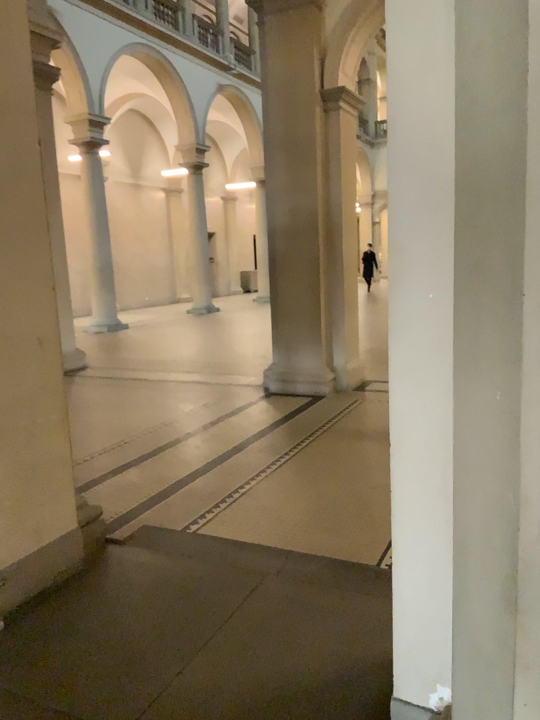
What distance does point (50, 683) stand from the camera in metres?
2.17

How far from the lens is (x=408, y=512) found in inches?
64.3

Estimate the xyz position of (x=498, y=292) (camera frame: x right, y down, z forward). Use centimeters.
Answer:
(49, -13, 128)

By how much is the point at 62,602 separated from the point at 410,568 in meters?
1.75

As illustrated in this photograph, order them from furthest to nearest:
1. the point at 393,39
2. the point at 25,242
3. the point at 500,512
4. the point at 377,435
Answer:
the point at 377,435, the point at 25,242, the point at 393,39, the point at 500,512

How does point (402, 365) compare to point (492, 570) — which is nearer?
point (492, 570)

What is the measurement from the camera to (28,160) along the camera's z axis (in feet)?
8.73

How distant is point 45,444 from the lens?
2.78m

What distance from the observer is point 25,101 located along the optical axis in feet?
8.70

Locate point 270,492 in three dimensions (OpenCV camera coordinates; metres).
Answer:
(0.01, 0.89, 3.79)

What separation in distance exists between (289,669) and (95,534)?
4.62 ft

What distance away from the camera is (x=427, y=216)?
4.85 feet

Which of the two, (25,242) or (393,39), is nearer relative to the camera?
(393,39)

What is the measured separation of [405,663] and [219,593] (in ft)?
3.76

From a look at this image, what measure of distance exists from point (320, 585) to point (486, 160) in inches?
81.7

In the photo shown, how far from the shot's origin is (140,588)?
9.09 ft

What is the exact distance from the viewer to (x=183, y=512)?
3.58 metres

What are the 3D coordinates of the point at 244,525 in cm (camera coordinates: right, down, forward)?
(-13, 97, 334)

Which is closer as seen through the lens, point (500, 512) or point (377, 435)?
point (500, 512)

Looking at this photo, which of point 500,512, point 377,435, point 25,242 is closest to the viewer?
point 500,512

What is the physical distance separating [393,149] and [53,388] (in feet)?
6.43

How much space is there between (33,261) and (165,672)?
1.80 metres

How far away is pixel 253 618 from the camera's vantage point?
249 cm
